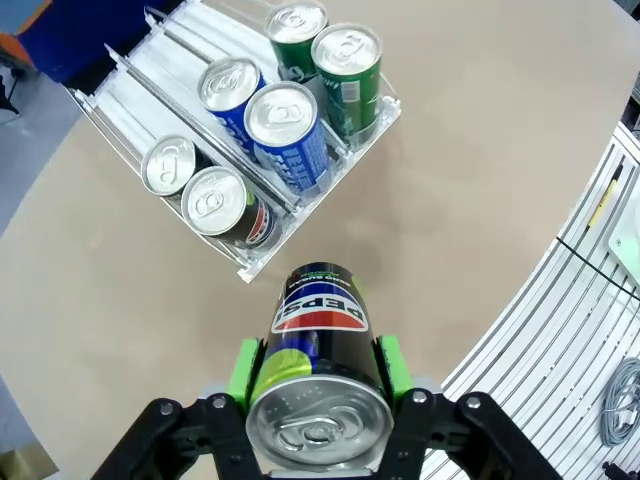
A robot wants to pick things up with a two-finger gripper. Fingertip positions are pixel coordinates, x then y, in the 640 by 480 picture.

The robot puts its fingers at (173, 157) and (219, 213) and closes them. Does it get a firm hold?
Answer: No

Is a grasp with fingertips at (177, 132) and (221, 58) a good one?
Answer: No

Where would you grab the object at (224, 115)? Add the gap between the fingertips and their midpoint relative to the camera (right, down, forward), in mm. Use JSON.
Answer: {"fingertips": [[234, 147], [273, 66]], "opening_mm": 80, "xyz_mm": [-54, -112, 274]}

